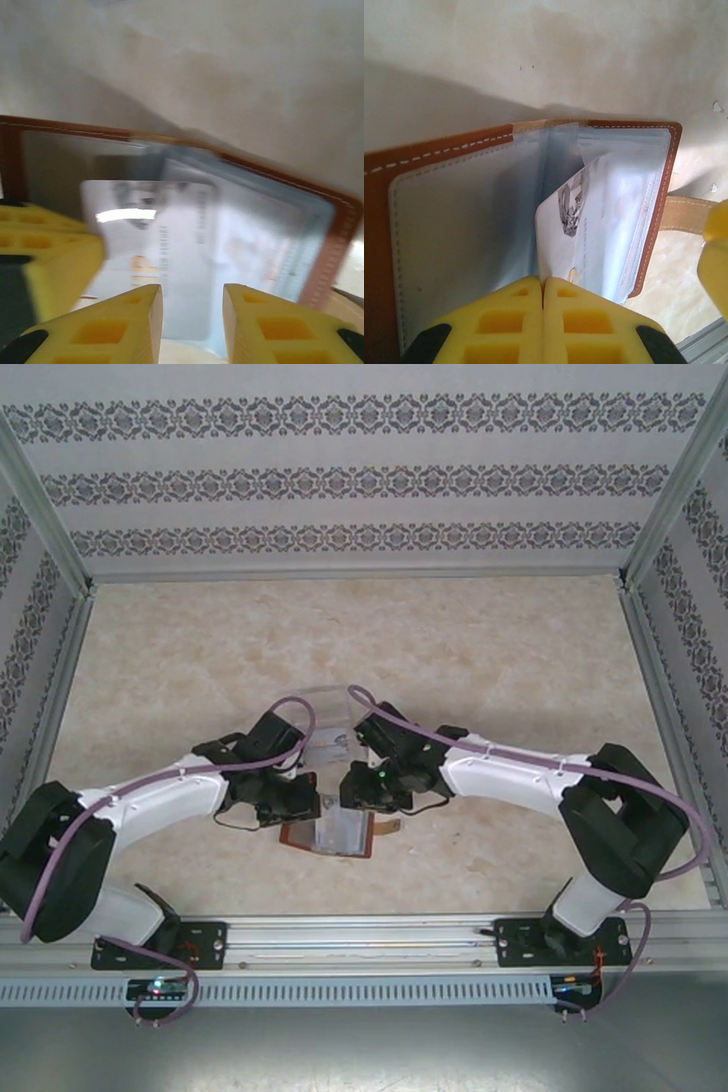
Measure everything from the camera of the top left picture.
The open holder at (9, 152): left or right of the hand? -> Left.
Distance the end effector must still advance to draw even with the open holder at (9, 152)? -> 0.055 meters.
